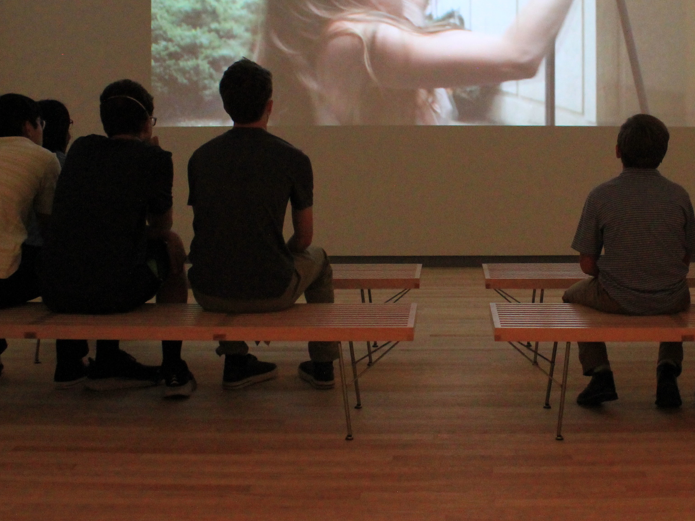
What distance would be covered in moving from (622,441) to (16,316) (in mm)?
1958

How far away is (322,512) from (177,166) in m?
5.21

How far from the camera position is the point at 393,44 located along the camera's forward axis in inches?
286

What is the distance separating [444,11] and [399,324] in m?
4.42

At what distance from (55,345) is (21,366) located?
17cm

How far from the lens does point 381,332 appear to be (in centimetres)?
321

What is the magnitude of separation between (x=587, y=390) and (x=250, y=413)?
44.5 inches

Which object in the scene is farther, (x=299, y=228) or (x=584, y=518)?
(x=299, y=228)

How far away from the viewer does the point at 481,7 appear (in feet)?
23.6

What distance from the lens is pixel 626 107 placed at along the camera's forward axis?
723 cm

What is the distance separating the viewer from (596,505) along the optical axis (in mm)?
2648

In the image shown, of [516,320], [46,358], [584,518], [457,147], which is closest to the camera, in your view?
[584,518]

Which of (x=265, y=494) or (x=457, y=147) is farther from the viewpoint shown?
(x=457, y=147)

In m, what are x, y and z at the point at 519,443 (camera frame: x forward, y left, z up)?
(3.21, -0.52, -0.55)

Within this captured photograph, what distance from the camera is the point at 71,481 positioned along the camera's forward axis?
2.98 metres

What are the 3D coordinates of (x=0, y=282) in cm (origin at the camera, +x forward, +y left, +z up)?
(373, 115, -7)

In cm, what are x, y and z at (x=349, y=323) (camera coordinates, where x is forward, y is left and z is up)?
(328, -1, -19)

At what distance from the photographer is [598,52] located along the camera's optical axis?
7186 mm

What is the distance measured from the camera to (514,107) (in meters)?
7.26

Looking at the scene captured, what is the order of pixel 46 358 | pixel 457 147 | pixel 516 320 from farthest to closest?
pixel 457 147
pixel 46 358
pixel 516 320

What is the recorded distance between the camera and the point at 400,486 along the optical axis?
113 inches

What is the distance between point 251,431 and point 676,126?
15.8ft

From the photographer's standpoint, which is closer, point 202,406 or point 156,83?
point 202,406
